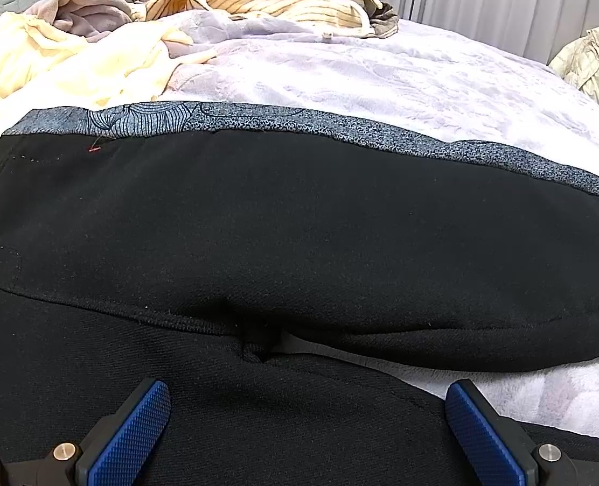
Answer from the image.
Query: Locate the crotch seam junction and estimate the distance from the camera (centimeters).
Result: (259, 344), 11.4 cm
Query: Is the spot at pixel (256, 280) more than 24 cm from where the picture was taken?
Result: no
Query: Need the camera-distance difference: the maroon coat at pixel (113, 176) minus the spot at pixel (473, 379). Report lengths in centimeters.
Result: not visible
